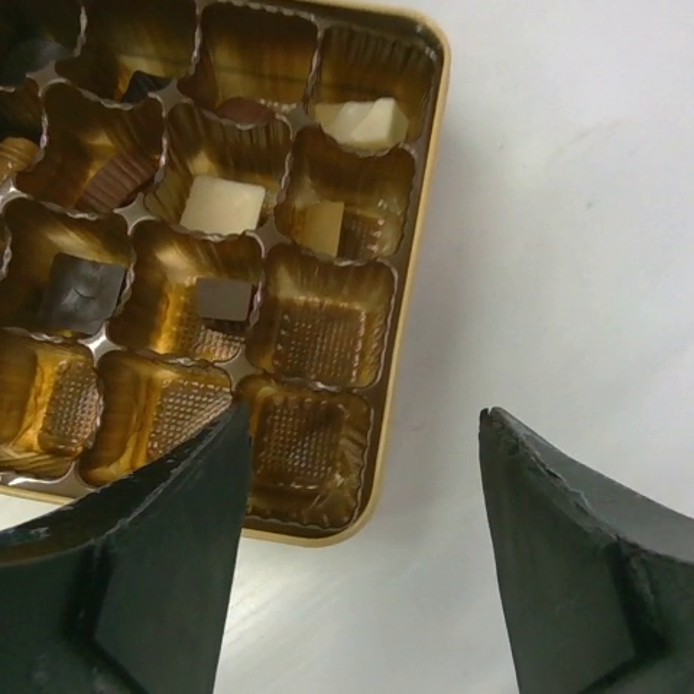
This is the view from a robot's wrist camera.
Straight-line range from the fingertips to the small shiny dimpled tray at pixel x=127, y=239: 4.5 in.
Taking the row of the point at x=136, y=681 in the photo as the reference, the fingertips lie above it.
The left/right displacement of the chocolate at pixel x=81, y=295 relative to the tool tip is 3.9 in to the left.
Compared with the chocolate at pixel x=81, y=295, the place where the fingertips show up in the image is lower.
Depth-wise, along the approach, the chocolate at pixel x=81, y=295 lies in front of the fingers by 2.8 in.
